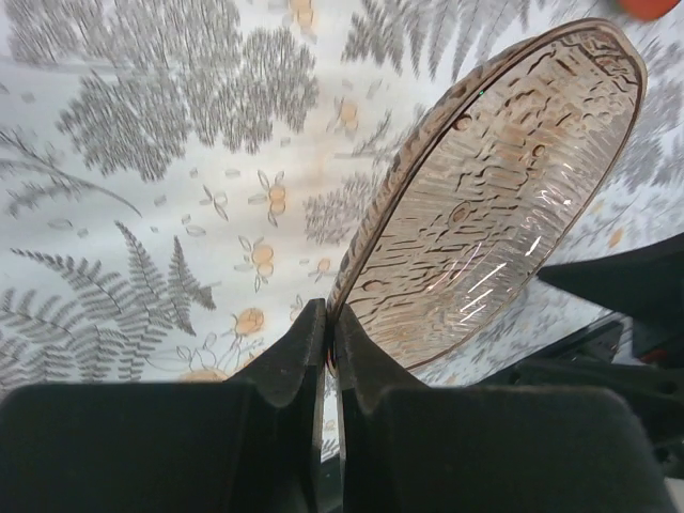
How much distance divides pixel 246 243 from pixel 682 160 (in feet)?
1.58

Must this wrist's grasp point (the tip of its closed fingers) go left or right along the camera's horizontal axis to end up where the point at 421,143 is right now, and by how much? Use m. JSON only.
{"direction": "right", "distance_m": 0.024}

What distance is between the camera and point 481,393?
0.03 m

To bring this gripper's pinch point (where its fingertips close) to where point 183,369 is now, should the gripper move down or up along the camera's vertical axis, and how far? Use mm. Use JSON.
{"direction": "down", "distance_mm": 46}

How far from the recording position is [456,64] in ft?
0.84

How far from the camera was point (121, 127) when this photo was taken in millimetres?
184

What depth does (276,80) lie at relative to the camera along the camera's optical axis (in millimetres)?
209

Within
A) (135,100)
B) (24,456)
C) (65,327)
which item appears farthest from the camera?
(65,327)

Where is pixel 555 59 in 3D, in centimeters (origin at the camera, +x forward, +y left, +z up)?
(12.6, -6.8, 6.1)

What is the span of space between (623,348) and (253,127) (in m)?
0.57

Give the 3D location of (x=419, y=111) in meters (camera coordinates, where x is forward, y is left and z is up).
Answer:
(0.258, -0.053, 0.092)

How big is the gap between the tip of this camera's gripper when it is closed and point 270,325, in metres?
0.12

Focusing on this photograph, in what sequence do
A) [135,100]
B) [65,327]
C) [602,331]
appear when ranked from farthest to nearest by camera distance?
[602,331] → [65,327] → [135,100]

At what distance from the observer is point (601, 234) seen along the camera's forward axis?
16.60 inches

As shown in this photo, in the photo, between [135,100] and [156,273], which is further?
[156,273]

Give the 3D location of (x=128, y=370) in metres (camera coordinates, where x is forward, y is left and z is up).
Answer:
(0.230, 0.113, -0.061)

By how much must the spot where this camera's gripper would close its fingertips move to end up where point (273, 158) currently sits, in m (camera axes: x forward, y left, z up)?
(0.074, 0.031, 0.072)

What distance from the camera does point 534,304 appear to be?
1.343 ft

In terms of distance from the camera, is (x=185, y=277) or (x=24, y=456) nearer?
(x=24, y=456)

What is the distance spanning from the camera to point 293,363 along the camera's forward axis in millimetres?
90

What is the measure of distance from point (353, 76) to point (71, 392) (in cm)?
22.6

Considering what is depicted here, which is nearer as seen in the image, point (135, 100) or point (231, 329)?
point (135, 100)

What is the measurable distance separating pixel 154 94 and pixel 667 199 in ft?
1.75

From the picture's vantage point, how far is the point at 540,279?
33.1cm

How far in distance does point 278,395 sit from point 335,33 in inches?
7.90

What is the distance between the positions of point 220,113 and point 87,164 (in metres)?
0.06

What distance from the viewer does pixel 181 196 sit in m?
0.21
